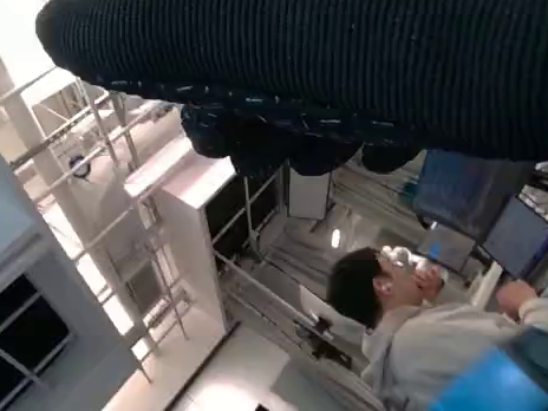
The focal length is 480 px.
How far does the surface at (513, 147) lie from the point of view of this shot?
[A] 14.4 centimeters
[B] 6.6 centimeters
[B] 6.6 centimeters
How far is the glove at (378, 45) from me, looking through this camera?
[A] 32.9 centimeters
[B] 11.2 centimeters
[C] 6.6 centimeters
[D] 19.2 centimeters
[C] 6.6 centimeters
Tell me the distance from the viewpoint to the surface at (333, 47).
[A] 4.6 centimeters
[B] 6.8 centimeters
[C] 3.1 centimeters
[B] 6.8 centimeters
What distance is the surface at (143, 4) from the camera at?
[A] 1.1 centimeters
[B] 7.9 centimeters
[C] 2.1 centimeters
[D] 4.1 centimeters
[B] 7.9 centimeters
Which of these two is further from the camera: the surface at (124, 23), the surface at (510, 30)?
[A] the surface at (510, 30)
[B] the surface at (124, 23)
[B] the surface at (124, 23)
